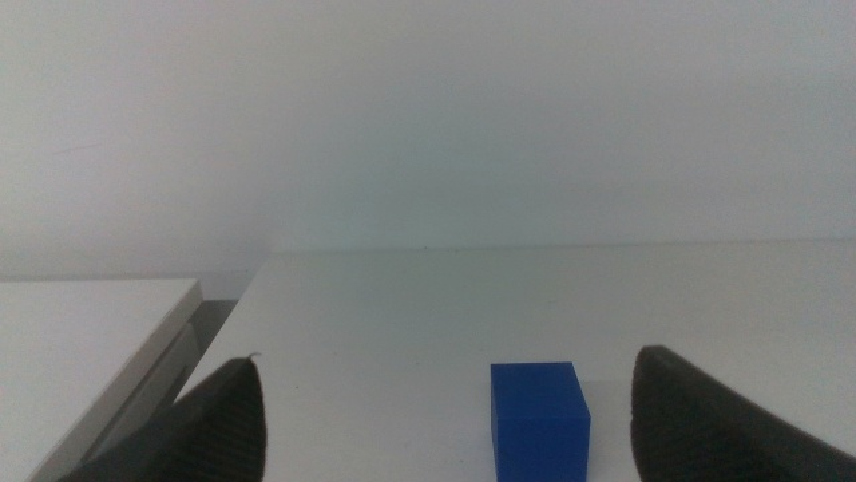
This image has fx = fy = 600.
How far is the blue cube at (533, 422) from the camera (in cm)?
30.6
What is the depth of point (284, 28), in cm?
56.3
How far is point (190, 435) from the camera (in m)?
0.089
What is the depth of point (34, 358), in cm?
49.2
